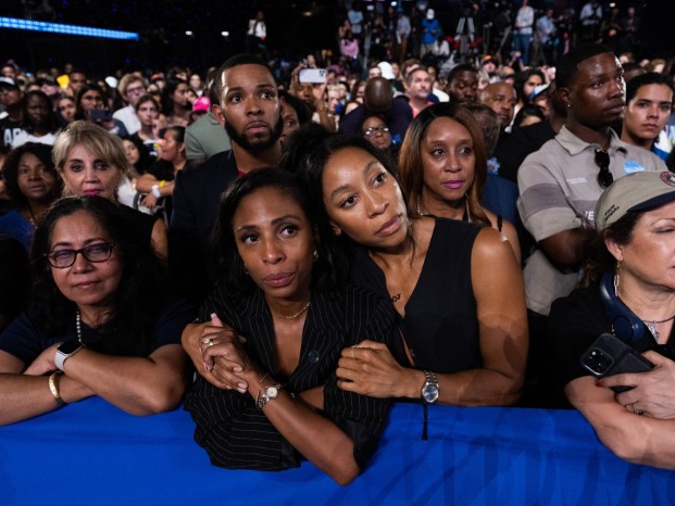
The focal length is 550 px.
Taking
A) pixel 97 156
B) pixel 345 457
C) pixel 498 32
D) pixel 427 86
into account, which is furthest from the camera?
pixel 498 32

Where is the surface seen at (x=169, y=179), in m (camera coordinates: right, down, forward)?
(-1.52, -0.66, 4.95)

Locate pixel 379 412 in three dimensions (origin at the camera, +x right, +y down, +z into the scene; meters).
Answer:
(0.12, 0.43, 1.49)

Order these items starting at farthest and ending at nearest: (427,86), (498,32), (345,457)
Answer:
(498,32)
(427,86)
(345,457)

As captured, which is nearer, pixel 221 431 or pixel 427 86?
pixel 221 431

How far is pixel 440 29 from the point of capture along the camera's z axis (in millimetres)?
16052

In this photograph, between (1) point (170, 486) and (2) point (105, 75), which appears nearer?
(1) point (170, 486)

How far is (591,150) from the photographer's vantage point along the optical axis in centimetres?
255

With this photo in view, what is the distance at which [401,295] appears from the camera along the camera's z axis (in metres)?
1.84

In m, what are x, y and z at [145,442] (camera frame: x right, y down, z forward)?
(-0.57, 0.56, 1.62)

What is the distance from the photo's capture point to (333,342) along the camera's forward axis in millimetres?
1633

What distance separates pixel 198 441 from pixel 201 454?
0.16ft

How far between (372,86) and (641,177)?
380 cm

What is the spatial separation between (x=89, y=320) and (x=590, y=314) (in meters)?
1.69

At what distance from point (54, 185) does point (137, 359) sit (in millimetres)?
1923

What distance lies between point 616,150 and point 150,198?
362 cm

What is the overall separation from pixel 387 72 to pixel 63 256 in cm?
924

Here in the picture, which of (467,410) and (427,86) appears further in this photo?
(427,86)

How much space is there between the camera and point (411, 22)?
16.9 metres

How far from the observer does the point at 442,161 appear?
2484 millimetres

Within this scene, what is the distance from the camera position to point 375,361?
150 cm

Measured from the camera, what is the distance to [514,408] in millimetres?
1524

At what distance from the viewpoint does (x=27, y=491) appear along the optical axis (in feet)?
5.42
